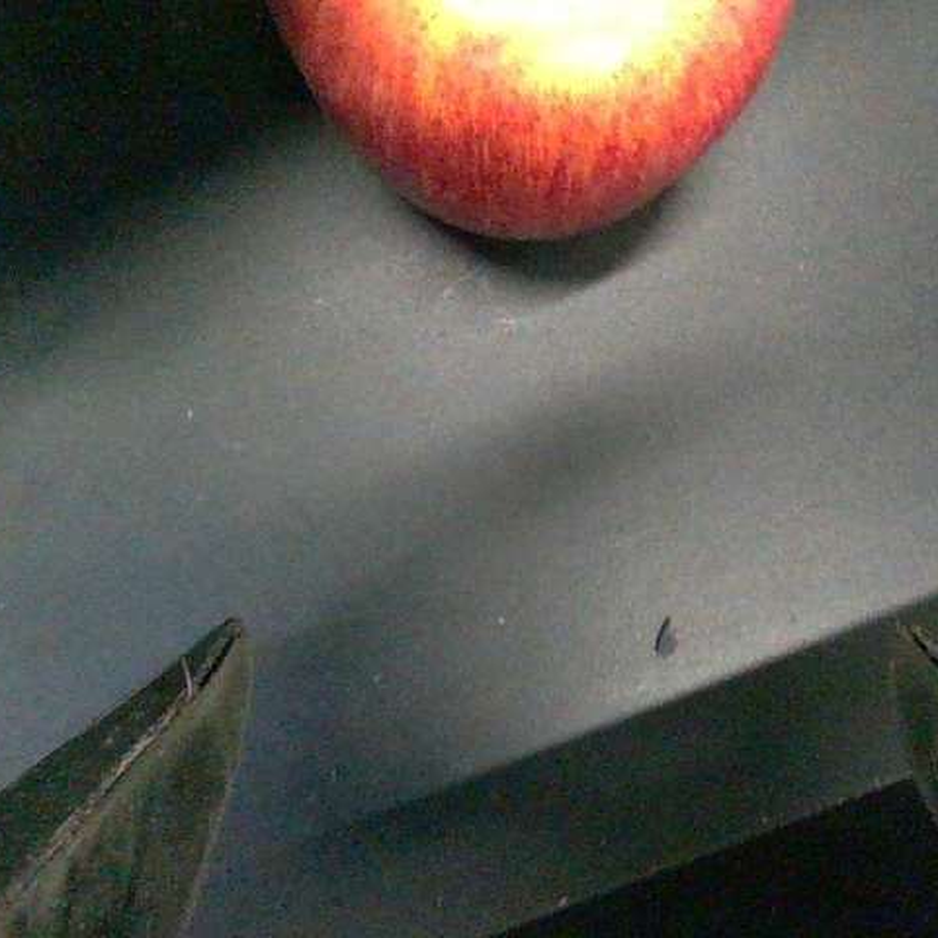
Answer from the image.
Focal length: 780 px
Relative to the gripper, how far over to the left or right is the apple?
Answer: The horizontal offset in the image from the tool tip to the apple is 0.006 meters left.
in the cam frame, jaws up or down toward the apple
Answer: Seen from the hand camera, aiming at the apple calls for a shift up.
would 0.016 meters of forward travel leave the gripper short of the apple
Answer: Yes
